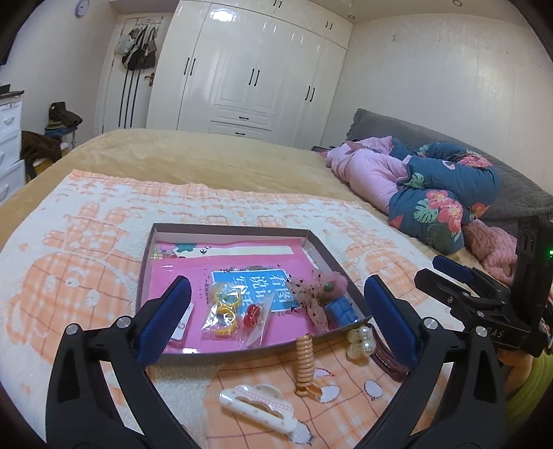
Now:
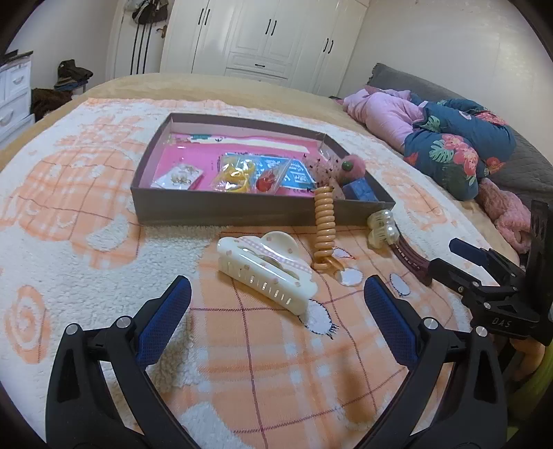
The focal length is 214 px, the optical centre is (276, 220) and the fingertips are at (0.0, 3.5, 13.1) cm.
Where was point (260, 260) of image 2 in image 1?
[253, 408]
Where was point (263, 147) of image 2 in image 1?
[248, 257]
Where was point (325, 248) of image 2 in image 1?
[306, 381]
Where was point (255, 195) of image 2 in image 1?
[244, 350]
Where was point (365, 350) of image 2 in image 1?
out of view
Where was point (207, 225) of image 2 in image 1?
[205, 365]
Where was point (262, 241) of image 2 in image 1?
[254, 390]
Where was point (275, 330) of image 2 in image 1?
[269, 445]
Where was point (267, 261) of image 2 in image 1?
[258, 407]
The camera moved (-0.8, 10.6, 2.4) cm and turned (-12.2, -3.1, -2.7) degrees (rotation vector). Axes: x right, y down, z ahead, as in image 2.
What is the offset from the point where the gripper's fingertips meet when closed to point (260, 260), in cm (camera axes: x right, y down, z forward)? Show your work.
In image 1: (253, 408)
Lens distortion: too large to triangulate
Depth by eye ≈ 14.0 cm
Right of the camera = (x - centre x) × depth / focal length = (260 - 276) × 14.0 / 214 = -1.0 cm
Down from the camera = (y - centre y) × depth / focal length = (260 - 220) × 14.0 / 214 = 2.6 cm
From the fingertips = (right, down, depth) - fingertips = (-1.0, 2.6, 14.0) - (0.0, 3.5, 13.1) = (-1.0, -0.9, 0.9) cm
Would closing now pinch that exact spot? maybe
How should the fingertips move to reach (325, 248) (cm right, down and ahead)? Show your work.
In image 1: (306, 381)
Lens distortion: too large to triangulate
Depth by eye ≈ 18.2 cm
Right of the camera ≈ 4.3 cm
Down from the camera ≈ 2.5 cm
From the fingertips = (right, down, depth) - fingertips = (4.3, 2.5, 18.2) - (0.0, 3.5, 13.1) = (4.3, -1.0, 5.1) cm
Would closing now pinch that exact spot? no
